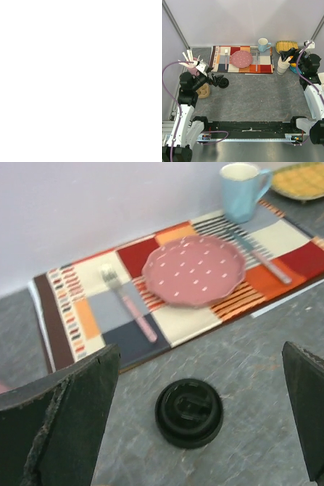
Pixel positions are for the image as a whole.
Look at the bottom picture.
**Question:** Must the jaws be moved left so they line up with the lid at (188, 412)?
**Answer:** Yes

**Question:** how much further forward from the gripper tips to the lid at (188, 412)
No need to be exact. Write numbers in words.
**Answer:** Five centimetres

